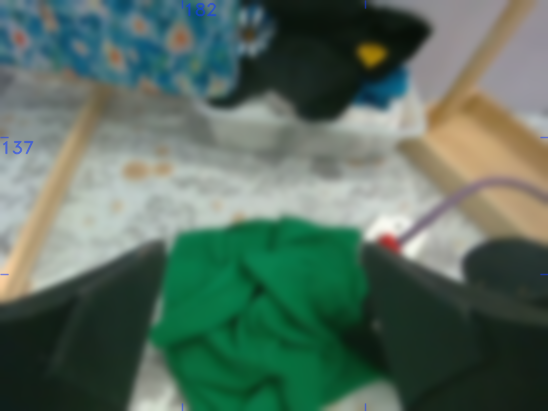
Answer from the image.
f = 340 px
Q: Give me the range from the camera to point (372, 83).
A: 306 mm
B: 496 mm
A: B
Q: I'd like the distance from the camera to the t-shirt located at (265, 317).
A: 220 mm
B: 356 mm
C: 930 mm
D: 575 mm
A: B
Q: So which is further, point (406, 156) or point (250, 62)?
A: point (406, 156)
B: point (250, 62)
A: A
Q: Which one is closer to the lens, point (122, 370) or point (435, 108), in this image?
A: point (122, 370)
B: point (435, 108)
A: A
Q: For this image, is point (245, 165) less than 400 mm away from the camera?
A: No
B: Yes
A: A
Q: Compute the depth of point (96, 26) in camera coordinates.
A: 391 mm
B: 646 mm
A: A
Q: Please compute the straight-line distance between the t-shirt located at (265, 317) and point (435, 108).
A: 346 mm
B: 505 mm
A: B
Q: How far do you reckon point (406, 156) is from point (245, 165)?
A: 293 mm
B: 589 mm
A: A
